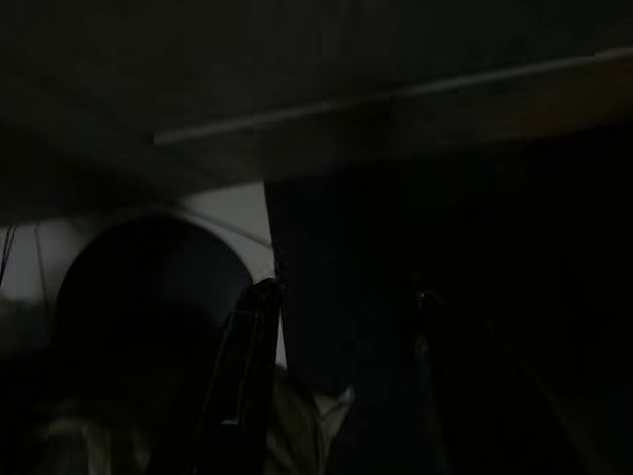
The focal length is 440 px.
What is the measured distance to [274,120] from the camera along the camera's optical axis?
0.326 m

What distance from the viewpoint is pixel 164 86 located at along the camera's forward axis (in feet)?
0.777

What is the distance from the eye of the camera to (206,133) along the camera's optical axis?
33.4 centimetres

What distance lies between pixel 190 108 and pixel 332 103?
9.7 centimetres

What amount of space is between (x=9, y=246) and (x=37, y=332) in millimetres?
139

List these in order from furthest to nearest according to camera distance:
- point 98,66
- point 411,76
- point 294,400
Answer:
1. point 294,400
2. point 411,76
3. point 98,66

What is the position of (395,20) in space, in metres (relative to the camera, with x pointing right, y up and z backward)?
(0.037, 0.102, -0.204)

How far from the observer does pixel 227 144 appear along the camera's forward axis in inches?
14.63

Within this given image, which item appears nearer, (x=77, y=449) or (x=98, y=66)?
(x=98, y=66)

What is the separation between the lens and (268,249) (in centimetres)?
64.9

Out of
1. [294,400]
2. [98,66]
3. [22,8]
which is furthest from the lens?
[294,400]

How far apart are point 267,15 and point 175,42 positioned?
0.143 feet

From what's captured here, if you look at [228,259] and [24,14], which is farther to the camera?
[228,259]

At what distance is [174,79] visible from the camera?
0.753 feet

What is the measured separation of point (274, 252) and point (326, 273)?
82 mm

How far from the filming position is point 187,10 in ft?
0.563

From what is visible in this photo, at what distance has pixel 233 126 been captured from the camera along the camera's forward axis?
32.5 centimetres

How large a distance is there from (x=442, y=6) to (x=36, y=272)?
0.689m

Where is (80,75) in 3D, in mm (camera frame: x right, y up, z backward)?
(-114, 79, -212)

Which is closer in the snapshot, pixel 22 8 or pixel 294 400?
pixel 22 8

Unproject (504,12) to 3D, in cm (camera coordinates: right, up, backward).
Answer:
(9.2, 11.1, -21.1)

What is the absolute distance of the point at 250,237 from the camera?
2.135 ft

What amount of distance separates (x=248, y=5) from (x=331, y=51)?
0.062m
